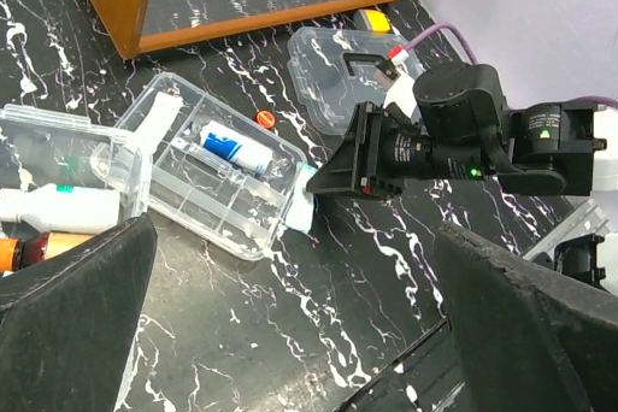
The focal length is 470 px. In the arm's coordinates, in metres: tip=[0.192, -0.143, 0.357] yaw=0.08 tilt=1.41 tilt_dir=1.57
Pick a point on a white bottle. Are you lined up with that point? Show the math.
White bottle: pixel (53, 207)
Going straight down, the gripper lands at: (130, 360)
Error right in the image ≈ -0.091 m
Error up in the image ≈ 0.115 m
Image right, in the arm's axes = (cos(yaw), sin(yaw)) = (cos(0.08), sin(0.08)) = (0.997, 0.080)
Image up, in the arm's axes = (-sin(yaw), cos(yaw)) = (-0.080, 0.997)
Move = error right · image right + error up · image up = -0.091 · (0.997, 0.080) + 0.115 · (-0.080, 0.997) = (-0.100, 0.107) m
Target = tip + move = (0.192, -0.143) + (-0.100, 0.107) = (0.092, -0.036) m
Distance to move = √((-0.100)² + 0.107²) = 0.146 m
Lined up (within 0.02 m)? 0.146 ≥ 0.02, so no
